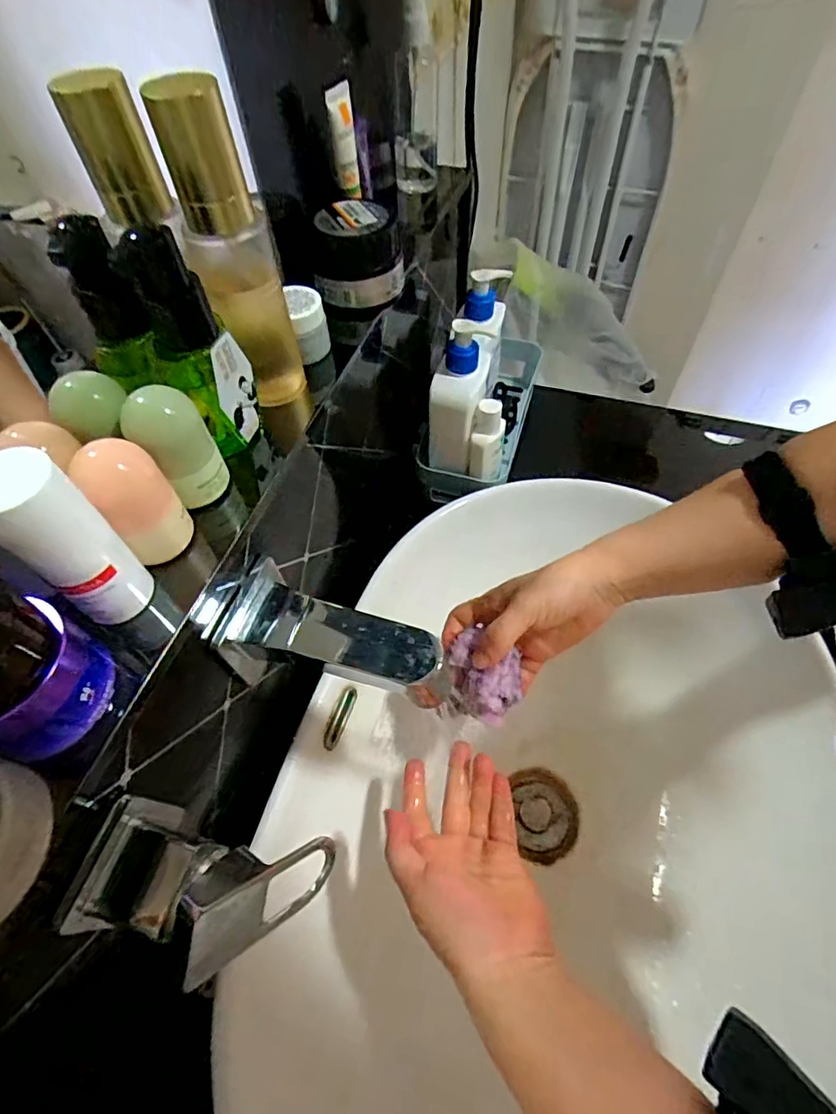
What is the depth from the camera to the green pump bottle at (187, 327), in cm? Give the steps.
Edges: (124, 231), (252, 443)
Physical size across the view ≈ 12.7 cm
Size in pixels = √((252 - 124)² + (443 - 231)²) = 248 px
Focal length ≈ 530 px
Depth = focal length · physical size / size in pixels = 530 · 12.7 / 248 = 27.1 cm
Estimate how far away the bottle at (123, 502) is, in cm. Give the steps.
Edges: (88, 442), (182, 553)
Physical size across the view ≈ 7.1 cm
Size in pixels = √((182 - 88)² + (553 - 442)²) = 145 px
Depth = focal length · physical size / size in pixels = 530 · 7.1 / 145 = 26.0 cm
